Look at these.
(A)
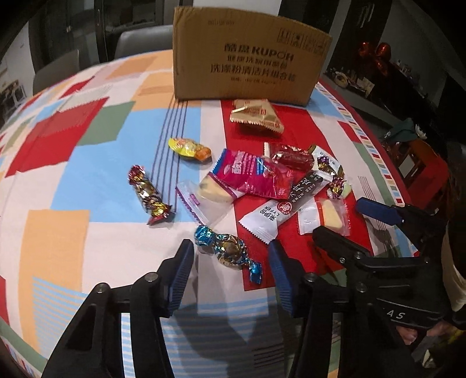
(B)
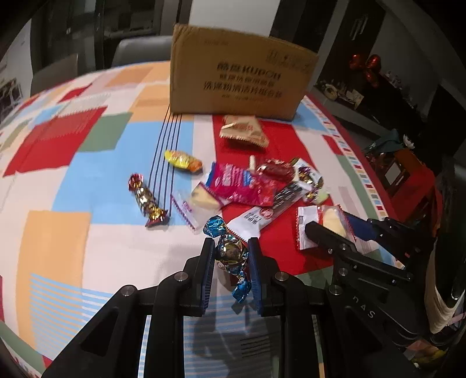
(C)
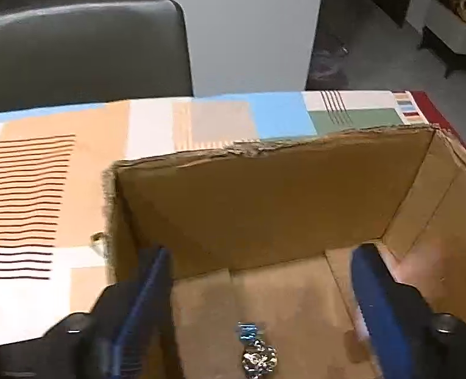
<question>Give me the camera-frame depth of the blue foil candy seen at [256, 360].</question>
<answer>approx. 0.269 m</answer>
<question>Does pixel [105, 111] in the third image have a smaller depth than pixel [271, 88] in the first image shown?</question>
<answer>no</answer>
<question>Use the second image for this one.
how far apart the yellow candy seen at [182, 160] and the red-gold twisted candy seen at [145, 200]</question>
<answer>approx. 0.062 m</answer>
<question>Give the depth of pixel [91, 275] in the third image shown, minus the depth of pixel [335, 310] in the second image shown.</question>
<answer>0.273 m</answer>
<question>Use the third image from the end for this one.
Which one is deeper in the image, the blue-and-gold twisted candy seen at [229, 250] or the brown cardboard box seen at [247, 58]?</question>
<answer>the brown cardboard box</answer>
